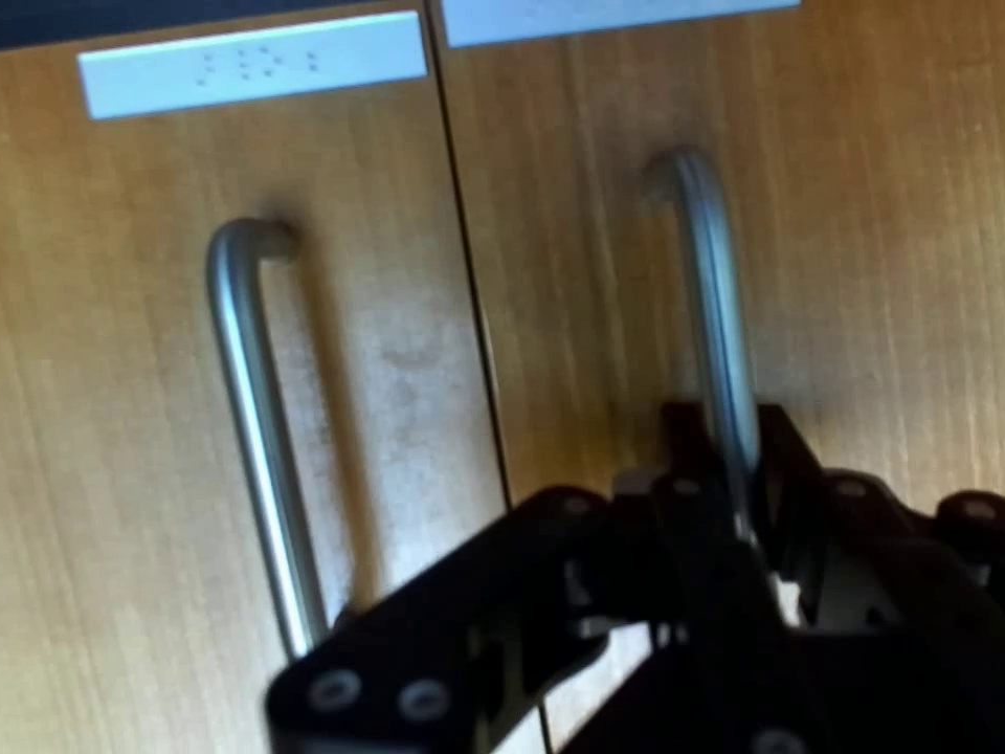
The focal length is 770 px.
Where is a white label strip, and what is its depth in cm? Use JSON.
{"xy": [359, 50], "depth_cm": 18.0}
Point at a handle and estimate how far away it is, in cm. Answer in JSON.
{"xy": [247, 239], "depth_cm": 15.8}
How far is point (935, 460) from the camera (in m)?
0.185
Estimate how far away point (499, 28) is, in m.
0.175
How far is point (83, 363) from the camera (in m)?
0.180
